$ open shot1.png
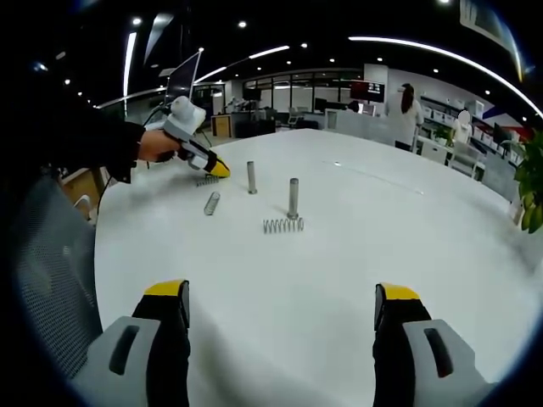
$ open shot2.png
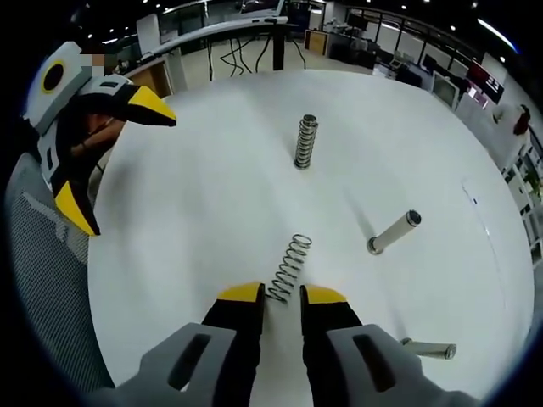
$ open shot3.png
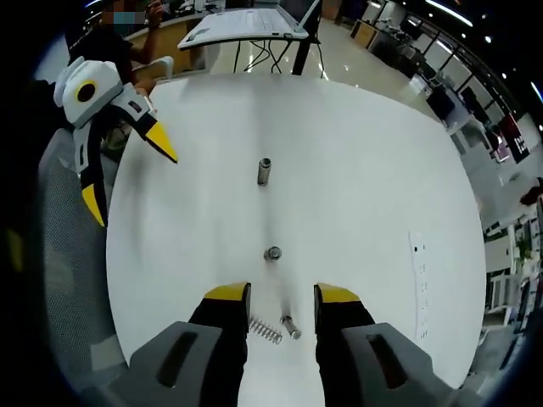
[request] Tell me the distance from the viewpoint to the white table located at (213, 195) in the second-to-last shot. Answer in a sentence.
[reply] In camera coordinates, the white table located at (213, 195) in the second-to-last shot has a depth of 16.3cm.
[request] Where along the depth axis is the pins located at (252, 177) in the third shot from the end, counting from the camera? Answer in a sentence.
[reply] The distance from the camera to the pins located at (252, 177) in the third shot from the end comes out to 31.0cm.
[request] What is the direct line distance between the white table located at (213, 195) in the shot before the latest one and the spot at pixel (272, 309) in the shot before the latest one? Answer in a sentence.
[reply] distance from the white table located at (213, 195) in the shot before the latest one to the spot at pixel (272, 309) in the shot before the latest one is roughly 11.3cm
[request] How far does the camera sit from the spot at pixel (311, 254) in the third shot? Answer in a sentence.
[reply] From the lens, the spot at pixel (311, 254) in the third shot is about 25.2cm away.
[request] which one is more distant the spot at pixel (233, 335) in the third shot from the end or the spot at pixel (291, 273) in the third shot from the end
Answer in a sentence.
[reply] Of the spot at pixel (233, 335) in the third shot from the end and the spot at pixel (291, 273) in the third shot from the end, the one with the larger depth is the spot at pixel (291, 273) in the third shot from the end.
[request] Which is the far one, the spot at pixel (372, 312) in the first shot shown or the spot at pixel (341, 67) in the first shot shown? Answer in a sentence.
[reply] Between the spot at pixel (341, 67) in the first shot shown and the spot at pixel (372, 312) in the first shot shown, the one that lies farther from the camera is the spot at pixel (341, 67) in the first shot shown.
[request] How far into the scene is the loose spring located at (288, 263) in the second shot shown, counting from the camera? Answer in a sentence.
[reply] The camera depth at the loose spring located at (288, 263) in the second shot shown is 13.2cm.
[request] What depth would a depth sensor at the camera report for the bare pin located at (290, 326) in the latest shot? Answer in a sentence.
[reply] Looking through the camera, the bare pin located at (290, 326) in the latest shot is about 18.3cm away.
